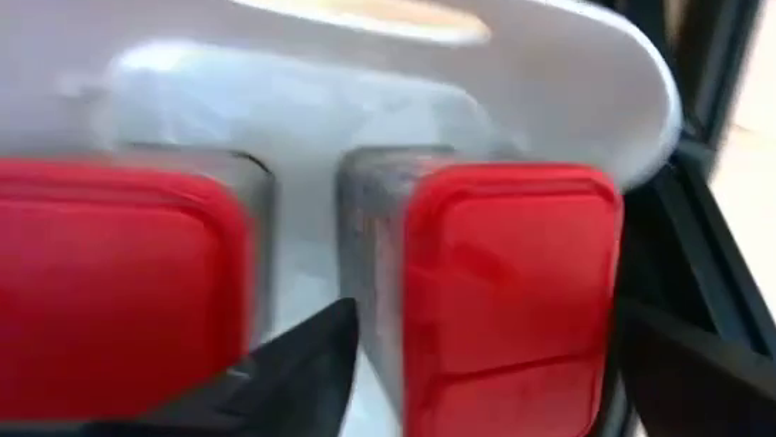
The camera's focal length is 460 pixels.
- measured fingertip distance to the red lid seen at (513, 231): 0.028 m.
